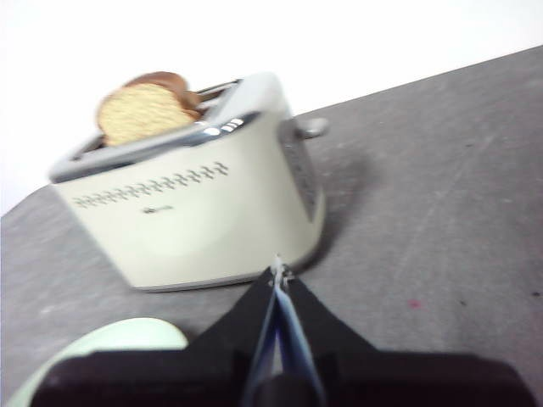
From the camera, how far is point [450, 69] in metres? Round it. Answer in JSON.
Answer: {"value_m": 0.70}
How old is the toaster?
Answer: Can't tell from the photo.
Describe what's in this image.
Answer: A tilted view of a cream toaster with bread sticking out of the top on a dark grey surface, with part of a pale green round item and the gripper at the bottom edge.
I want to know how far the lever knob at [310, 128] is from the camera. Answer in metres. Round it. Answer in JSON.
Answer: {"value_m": 0.39}
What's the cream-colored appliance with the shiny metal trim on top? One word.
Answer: Toaster
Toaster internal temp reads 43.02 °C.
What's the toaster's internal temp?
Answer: The toaster's internal temp is 43.02 °C.
